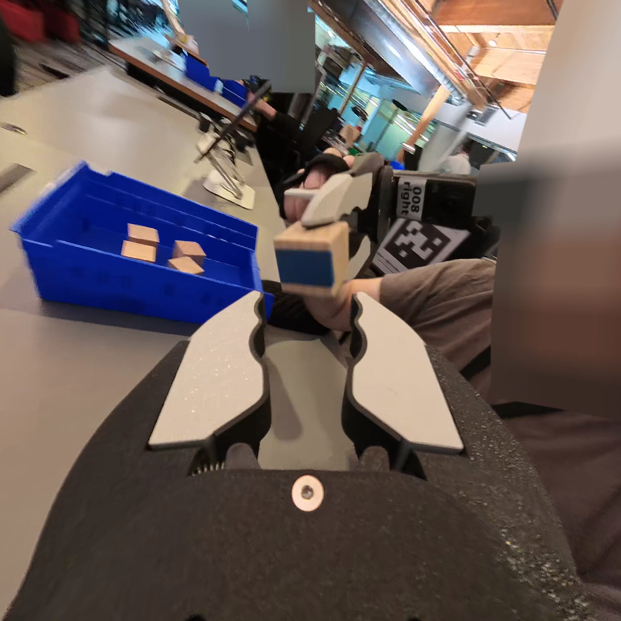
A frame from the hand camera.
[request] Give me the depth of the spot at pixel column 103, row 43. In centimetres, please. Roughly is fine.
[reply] 407
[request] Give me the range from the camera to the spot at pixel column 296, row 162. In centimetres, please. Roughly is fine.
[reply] 204
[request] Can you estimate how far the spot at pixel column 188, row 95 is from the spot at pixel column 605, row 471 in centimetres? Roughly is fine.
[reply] 204
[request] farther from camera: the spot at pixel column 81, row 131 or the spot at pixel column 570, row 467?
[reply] spot at pixel column 81, row 131
